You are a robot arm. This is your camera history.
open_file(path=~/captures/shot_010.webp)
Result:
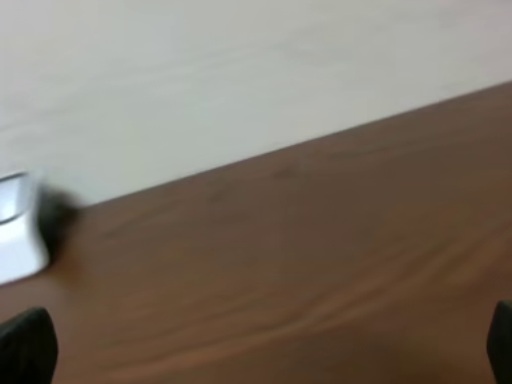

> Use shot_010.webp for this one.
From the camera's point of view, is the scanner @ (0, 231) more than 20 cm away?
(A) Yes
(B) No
A
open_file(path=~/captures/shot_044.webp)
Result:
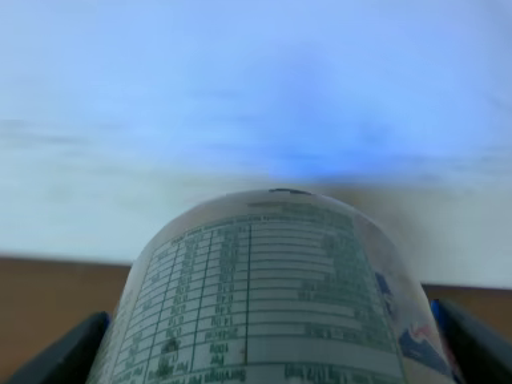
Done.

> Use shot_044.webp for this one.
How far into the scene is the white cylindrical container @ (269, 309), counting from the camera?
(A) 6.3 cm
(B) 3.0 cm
A
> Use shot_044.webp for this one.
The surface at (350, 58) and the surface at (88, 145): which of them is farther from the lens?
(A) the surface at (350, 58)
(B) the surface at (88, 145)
B
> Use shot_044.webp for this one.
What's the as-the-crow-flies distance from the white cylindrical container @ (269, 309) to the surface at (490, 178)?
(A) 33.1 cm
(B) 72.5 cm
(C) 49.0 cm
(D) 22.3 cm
D
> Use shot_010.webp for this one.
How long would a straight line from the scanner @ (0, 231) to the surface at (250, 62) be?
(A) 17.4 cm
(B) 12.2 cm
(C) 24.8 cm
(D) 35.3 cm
D
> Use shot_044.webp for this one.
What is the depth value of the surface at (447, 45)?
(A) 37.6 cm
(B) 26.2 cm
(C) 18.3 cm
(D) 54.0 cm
C
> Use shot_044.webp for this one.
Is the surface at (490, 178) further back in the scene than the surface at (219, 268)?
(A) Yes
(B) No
A
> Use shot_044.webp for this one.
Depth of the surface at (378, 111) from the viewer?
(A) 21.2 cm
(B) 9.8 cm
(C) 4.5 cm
A
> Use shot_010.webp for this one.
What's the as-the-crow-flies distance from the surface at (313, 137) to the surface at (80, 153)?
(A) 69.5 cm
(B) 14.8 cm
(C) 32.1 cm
C
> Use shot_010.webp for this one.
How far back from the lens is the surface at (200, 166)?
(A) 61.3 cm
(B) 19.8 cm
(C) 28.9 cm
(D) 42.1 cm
A
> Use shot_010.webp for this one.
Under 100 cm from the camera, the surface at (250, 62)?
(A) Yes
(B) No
A
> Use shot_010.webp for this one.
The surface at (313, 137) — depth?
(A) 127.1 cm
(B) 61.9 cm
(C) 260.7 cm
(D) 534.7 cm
B
